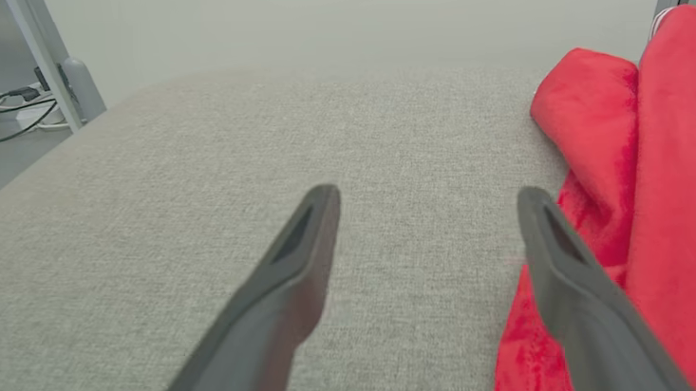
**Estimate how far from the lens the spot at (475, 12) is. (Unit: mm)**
665

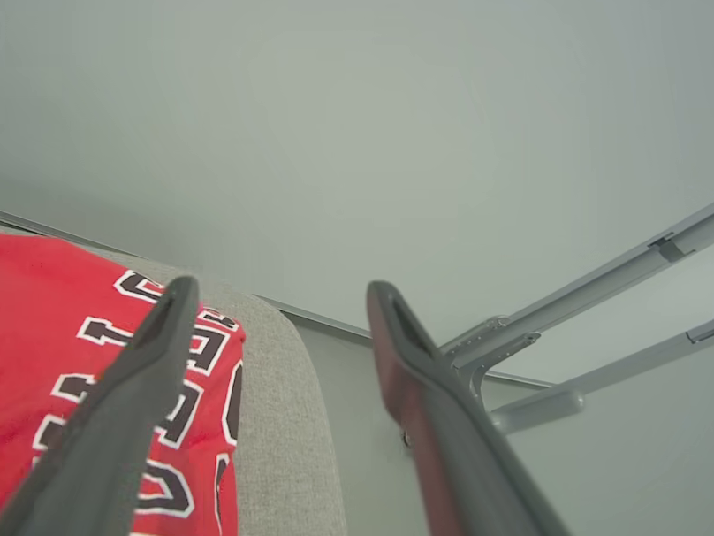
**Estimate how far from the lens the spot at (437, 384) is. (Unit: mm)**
78

